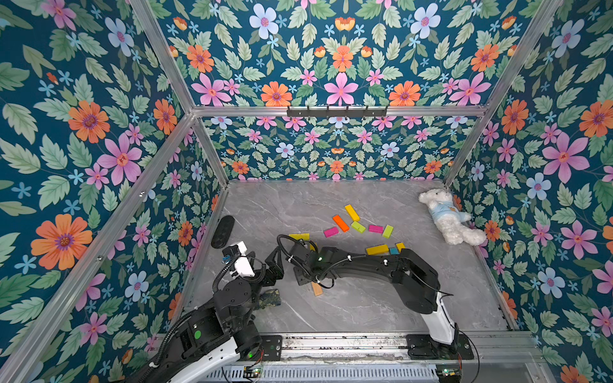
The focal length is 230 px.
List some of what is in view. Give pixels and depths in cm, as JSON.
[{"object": "black hook rail", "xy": [347, 112], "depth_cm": 93.5}, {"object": "metal base rail", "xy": [498, 347], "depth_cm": 76.4}, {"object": "black oval case", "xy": [223, 229], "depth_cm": 100.8}, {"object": "left aluminium frame bar", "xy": [64, 299], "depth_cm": 47.7}, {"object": "floral patterned pouch", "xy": [274, 297], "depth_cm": 83.4}, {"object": "yellow block at back", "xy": [351, 211], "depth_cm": 109.5}]
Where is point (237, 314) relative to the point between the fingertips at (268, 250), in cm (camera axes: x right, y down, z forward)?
-1.9, 9.7, -18.7
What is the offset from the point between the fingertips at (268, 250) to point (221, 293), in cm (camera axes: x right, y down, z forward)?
-4.5, 4.5, -20.6
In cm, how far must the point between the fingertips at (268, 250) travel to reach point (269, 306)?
28.0
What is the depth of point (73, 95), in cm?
53.2
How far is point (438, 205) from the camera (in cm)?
99.1
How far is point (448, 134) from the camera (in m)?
1.053
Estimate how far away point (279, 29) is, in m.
0.742
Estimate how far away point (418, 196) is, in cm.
110.4
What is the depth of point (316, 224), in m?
1.059
